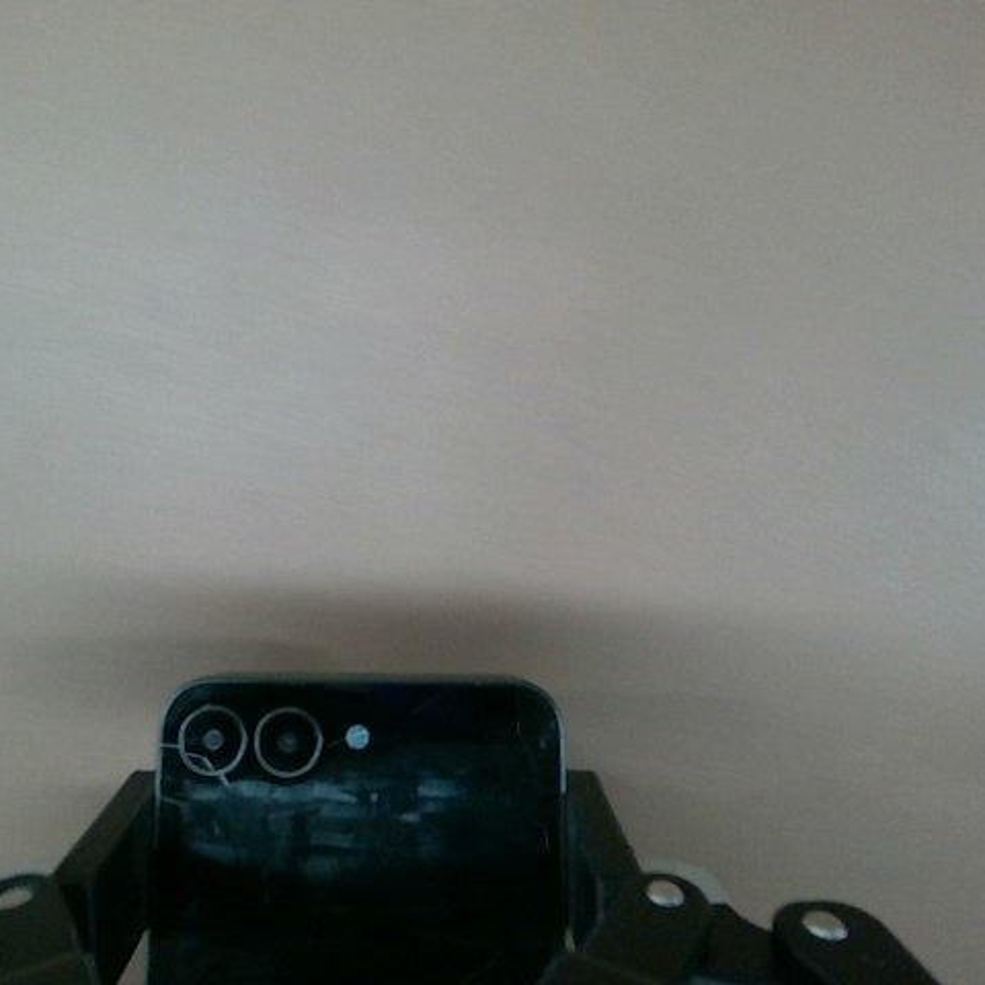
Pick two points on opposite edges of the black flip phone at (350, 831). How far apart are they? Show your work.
Physical size: about 7.1 cm
Edge pixels: (156, 831), (563, 831)
Apparent size = 563 - 156 = 407 px
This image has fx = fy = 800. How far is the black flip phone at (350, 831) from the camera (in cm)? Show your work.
Distance = focal length * physical size / apparent size = 800 * 7.1 / 407 = 14.0 cm
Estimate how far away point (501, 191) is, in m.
0.204
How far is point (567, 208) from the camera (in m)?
0.205
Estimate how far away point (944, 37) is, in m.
0.212
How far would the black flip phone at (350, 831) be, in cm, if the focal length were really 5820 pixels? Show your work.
Distance = focal length * physical size / apparent size = 5820 * 7.1 / 407 = 101.5 cm
